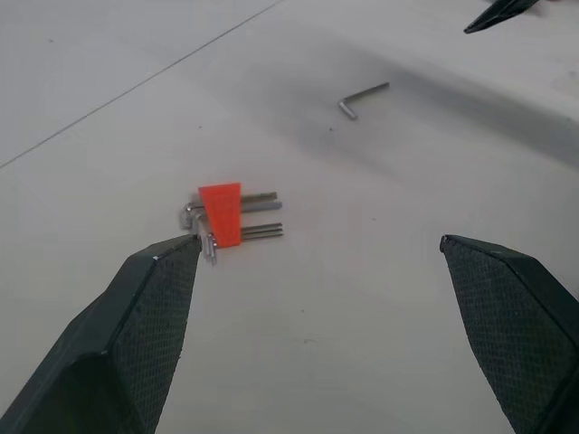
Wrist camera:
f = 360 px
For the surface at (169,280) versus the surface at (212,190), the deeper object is the surface at (212,190).
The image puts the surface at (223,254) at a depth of 9.4in.
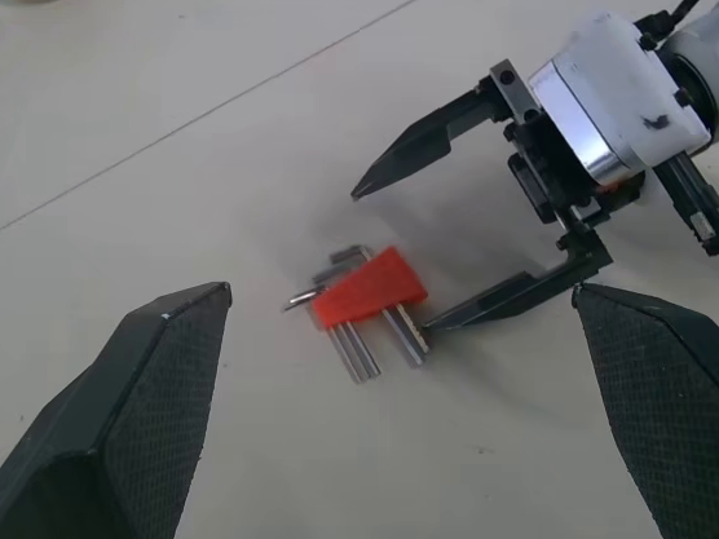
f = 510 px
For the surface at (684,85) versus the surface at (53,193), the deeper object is the surface at (53,193).
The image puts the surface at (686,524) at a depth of 2.8in.
